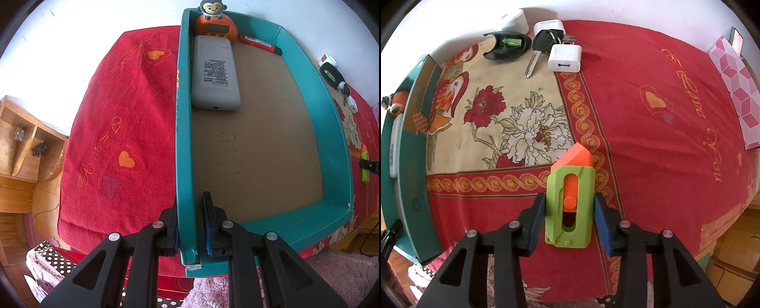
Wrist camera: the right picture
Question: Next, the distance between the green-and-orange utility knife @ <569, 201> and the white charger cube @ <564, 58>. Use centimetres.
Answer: 14.1 cm

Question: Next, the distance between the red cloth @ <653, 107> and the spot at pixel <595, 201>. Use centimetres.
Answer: 12.3 cm

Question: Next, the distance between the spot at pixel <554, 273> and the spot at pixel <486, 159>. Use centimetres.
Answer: 13.9 cm

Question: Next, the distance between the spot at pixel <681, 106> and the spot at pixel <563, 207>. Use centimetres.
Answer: 18.7 cm

